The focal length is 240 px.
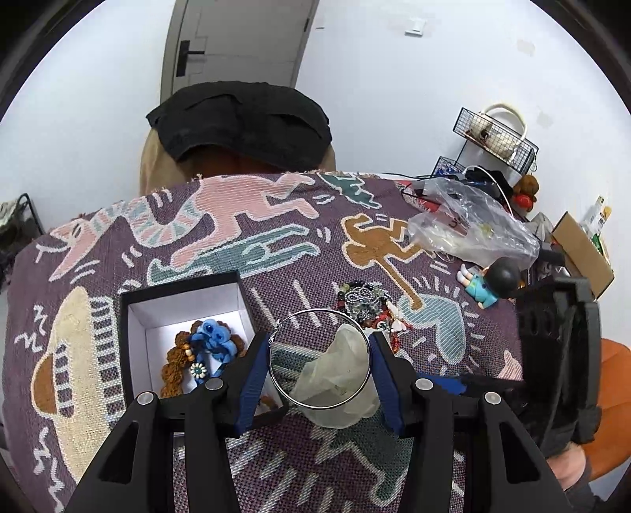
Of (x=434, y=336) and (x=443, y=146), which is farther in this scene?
(x=443, y=146)

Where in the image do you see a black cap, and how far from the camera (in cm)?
(504, 278), 27.8 cm

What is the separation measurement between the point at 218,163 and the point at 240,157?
0.061m

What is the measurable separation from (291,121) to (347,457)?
25.96 inches

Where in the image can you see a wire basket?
(497,138)

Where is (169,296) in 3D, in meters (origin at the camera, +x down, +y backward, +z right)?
(0.018, -0.172, -0.121)

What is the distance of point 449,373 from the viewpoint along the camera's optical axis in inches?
9.23

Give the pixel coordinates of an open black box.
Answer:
(126, 324)

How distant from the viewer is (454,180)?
0.418 meters

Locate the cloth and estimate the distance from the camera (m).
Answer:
[276, 245], 0.310 m

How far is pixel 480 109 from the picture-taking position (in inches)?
22.09

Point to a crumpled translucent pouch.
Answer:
(339, 379)

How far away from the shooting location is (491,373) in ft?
0.785

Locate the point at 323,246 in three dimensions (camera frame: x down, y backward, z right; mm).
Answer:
(-37, -328, 8)

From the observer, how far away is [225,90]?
0.432m

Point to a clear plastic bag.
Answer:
(473,229)

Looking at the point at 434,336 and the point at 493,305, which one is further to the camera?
the point at 493,305

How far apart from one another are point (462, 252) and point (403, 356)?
206mm

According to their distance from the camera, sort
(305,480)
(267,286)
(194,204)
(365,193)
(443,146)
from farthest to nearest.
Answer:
(443,146) > (365,193) > (194,204) > (267,286) > (305,480)

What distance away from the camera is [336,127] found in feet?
3.828

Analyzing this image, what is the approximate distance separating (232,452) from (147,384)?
0.283ft

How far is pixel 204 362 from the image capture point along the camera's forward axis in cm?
17.9

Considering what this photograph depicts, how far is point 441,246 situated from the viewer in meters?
0.345
